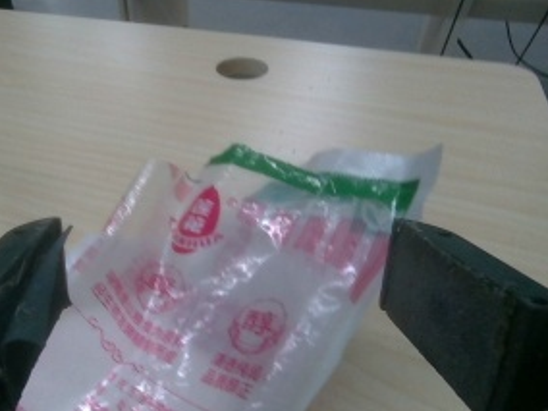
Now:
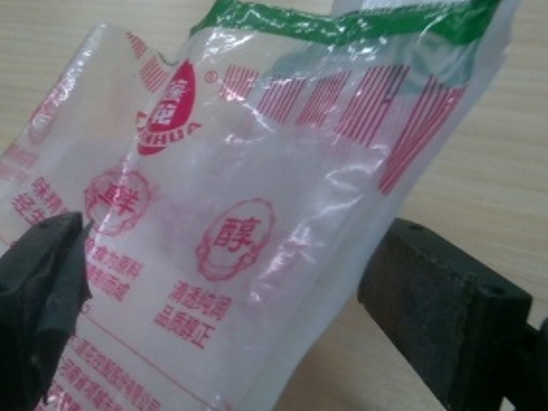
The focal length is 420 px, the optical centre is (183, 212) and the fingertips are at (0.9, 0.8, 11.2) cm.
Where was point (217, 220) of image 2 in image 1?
[242, 311]
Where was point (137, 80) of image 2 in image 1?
[171, 194]
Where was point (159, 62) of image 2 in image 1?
[185, 179]
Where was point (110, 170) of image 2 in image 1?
[152, 262]
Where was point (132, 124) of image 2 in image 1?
[166, 226]
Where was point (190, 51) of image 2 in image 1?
[212, 177]
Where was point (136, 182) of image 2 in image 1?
[173, 274]
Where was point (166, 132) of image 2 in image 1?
[197, 238]
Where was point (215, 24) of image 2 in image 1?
[230, 161]
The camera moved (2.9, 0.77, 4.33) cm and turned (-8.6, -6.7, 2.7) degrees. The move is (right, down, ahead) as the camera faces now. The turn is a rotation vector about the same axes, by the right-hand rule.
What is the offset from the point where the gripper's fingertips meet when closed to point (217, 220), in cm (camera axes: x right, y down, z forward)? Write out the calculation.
Same point in image 1: (242, 311)
Lens distortion: small
Corrected for the turn = (242, 311) rotated by (8.6, 6.7, -2.7) degrees = (294, 244)
Shift in x = 294 - 217 = 77 px
Pixels from centre = 294 - 183 = 111 px
Depth = (focal length * move right - pixels from centre * move ahead) / shift = (420 * 2.9 - 111 * 4.33) / 77 = (1218 - 480.63) / 77 = 737.37 / 77 = 9.6 cm
Right of the camera = (x - centre x) * depth / focal length = (217 - 183) * 9.6 / 420 = 0.8 cm
Down from the camera = (y - centre y) * depth / focal length = (220 - 212) * 9.6 / 420 = 0.2 cm
Offset = (right, down, depth) - fingertips = (0.8, 0.2, 9.6) - (0.9, 0.8, 11.2) = (-0.1, -0.6, -1.6) cm
Between the fingers? maybe
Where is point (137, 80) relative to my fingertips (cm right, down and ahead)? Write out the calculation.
Same point in image 1: (171, 194)
Lens distortion: small
Corrected for the turn = (171, 194) rotated by (8.6, 6.7, -2.7) degrees = (218, 129)
Shift in x = 218 - 137 = 81 px
Pixels from centre = 218 - 183 = 35 px
Depth = (focal length * move right - pixels from centre * move ahead) / shift = (420 * 2.9 - 35 * 4.33) / 81 = (1218 - 151.55) / 81 = 1066.45 / 81 = 13.2 cm
Right of the camera = (x - centre x) * depth / focal length = (137 - 183) * 13.2 / 420 = -1.4 cm
Down from the camera = (y - centre y) * depth / focal length = (80 - 212) * 13.2 / 420 = -4.1 cm
Offset = (right, down, depth) - fingertips = (-1.4, -4.1, 13.2) - (0.9, 0.8, 11.2) = (-2.3, -4.9, 2.0) cm
Between the fingers? no
